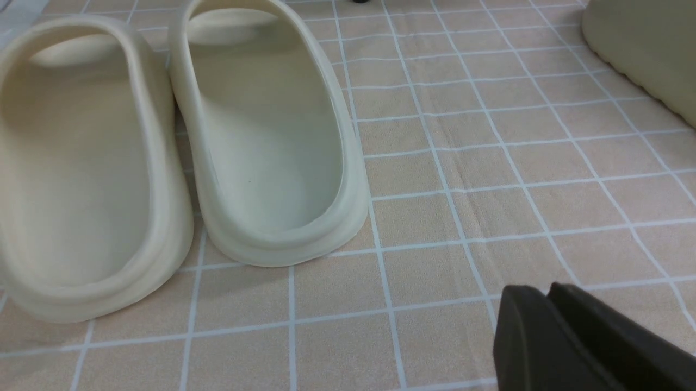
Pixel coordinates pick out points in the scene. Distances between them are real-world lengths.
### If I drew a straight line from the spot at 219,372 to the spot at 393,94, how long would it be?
Around 23.7 cm

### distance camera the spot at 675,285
Around 24.9 cm

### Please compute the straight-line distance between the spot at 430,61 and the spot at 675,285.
Around 24.4 cm

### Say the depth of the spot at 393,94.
Around 37.2 cm

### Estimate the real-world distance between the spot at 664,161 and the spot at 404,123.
Around 16.8 cm

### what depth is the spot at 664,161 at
Around 31.6 cm

